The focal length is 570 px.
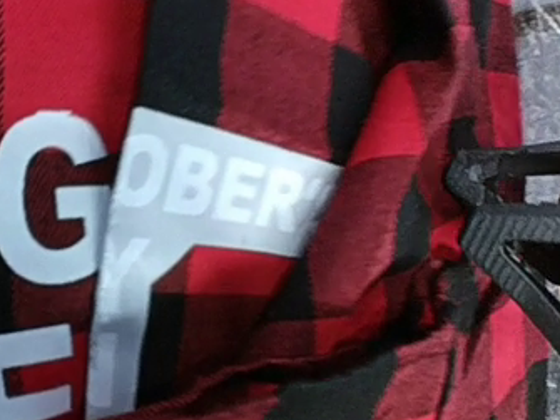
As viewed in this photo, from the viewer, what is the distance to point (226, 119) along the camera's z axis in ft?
0.433

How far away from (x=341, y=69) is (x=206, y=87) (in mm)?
49

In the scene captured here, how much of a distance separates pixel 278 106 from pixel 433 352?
0.088 metres

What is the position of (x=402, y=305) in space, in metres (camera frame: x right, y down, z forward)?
(0.039, 0.029, 0.177)

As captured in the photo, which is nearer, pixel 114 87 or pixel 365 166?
pixel 114 87

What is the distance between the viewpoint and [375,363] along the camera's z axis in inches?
6.01

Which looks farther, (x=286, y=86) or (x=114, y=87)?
(x=286, y=86)

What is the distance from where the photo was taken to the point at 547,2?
382mm

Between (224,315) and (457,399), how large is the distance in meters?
0.104

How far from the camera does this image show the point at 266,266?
150 mm

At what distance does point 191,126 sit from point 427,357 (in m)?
0.099

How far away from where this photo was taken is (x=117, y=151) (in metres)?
0.120

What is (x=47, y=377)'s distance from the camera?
109mm

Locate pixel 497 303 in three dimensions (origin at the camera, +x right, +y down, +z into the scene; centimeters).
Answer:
(9.2, 3.8, 22.8)

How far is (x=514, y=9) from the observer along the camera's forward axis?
326mm

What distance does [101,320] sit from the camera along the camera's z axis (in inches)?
4.60

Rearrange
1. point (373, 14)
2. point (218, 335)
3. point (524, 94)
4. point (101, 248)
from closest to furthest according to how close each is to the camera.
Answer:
point (101, 248) < point (218, 335) < point (373, 14) < point (524, 94)

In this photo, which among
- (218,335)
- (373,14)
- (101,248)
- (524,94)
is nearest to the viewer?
(101,248)

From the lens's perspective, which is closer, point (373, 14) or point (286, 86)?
point (286, 86)

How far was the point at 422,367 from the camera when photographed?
16.5cm

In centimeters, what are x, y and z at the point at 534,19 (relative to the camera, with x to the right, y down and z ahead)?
(17.7, -12.7, 35.3)

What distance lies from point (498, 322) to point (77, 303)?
17.9cm
